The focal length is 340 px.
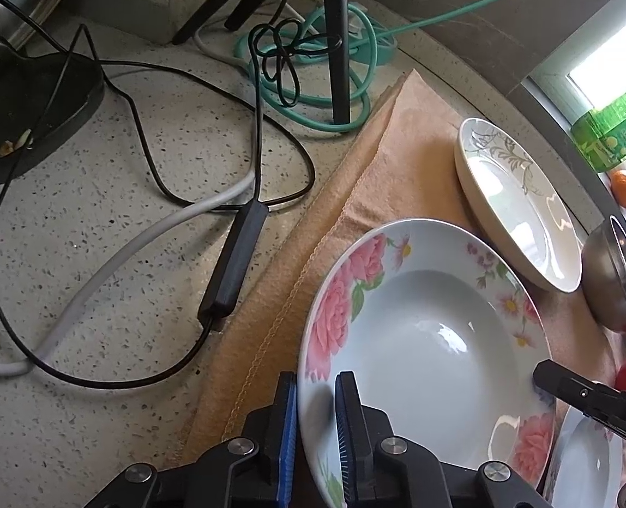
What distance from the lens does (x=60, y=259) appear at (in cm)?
14.7

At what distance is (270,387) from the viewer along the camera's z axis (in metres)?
0.133

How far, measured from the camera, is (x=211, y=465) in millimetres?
65

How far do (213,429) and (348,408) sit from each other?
0.058 metres

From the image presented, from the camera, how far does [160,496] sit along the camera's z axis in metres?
0.058

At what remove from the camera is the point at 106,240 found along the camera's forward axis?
0.535 ft

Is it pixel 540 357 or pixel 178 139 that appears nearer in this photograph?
pixel 540 357

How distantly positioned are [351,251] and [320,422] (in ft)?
0.231

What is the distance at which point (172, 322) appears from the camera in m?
0.160

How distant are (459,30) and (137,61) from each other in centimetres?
42.2

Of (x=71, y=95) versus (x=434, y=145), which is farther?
(x=434, y=145)

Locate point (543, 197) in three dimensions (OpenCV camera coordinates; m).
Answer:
(0.251, -0.070, 0.301)

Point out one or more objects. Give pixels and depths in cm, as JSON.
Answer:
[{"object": "rose-patterned deep plate", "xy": [424, 363], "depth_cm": 16.4}]

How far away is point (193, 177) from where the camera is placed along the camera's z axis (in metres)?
0.202

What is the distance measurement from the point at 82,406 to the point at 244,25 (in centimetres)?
38.1

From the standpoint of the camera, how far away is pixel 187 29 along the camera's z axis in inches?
9.54

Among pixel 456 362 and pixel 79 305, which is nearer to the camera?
pixel 79 305

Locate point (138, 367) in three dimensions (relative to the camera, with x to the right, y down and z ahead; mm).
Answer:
(-87, 54, 143)
